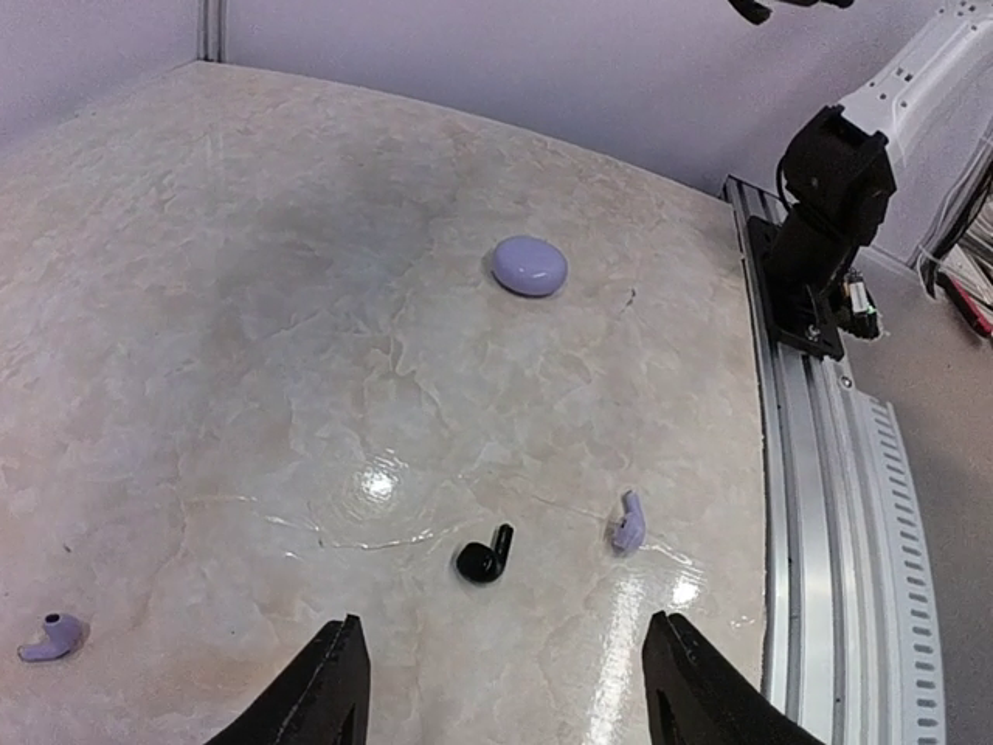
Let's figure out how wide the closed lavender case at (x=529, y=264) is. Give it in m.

Around 0.050 m across.

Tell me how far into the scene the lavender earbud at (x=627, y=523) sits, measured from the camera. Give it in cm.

Depth: 23.4 cm.

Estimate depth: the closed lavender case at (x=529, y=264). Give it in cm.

The closed lavender case at (x=529, y=264) sits about 33.7 cm away.

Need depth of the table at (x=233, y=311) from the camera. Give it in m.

The depth is 0.284 m.

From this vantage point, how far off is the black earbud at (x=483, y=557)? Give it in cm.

The camera is 21.3 cm from the black earbud at (x=483, y=557).

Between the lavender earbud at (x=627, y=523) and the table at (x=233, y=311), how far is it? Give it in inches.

About 9.3 in.

